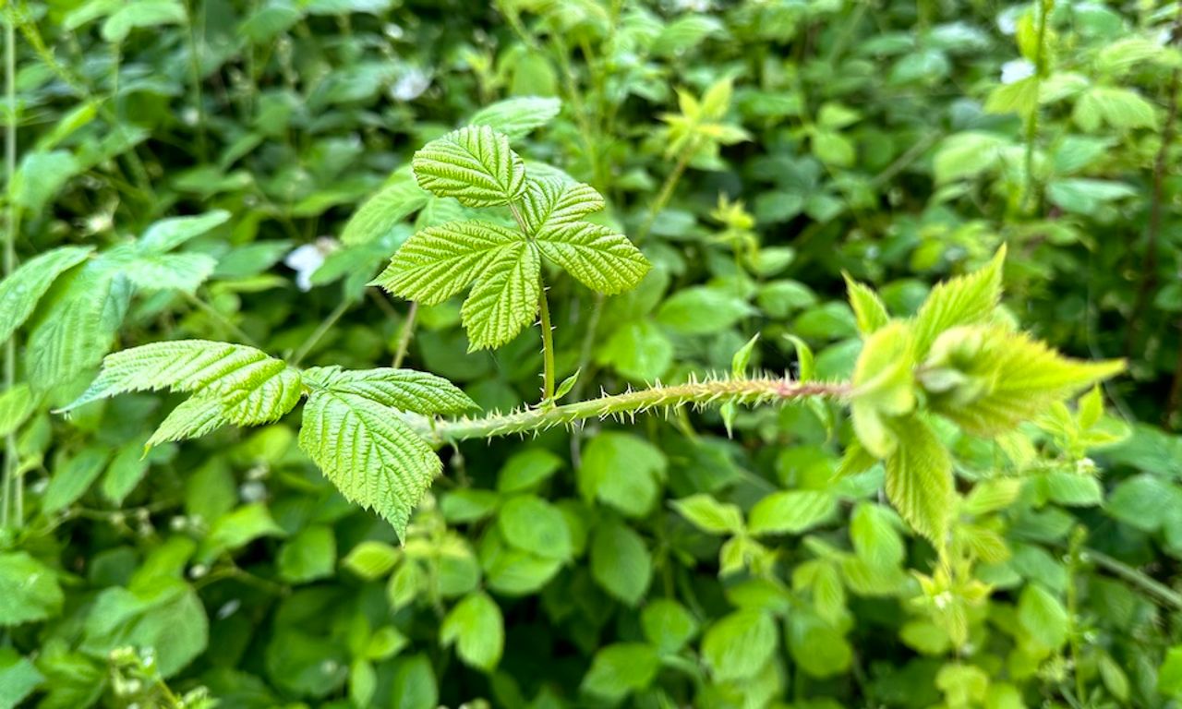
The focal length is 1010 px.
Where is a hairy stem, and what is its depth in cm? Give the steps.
Location: (627, 406)
Opposite edges: (421, 431), (847, 385)
Span in pixels = sqrt((847 - 421)**2 + (431 - 385)**2) = 428 px
Actual span ~ 13.8 cm
Depth = focal length * actual span / span in pixels = 1010 * 13.8 / 428 = 32.6 cm
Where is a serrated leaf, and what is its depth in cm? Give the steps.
Location: (180, 367)
Opposite edges: (66, 408), (279, 361)
Span in pixels = sqrt((279 - 66)**2 + (408 - 361)**2) = 218 px
Actual span ~ 7.1 cm
Depth = focal length * actual span / span in pixels = 1010 * 7.1 / 218 = 32.9 cm
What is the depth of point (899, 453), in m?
0.294
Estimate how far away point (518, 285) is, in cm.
32.4
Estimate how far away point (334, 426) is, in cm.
33.0
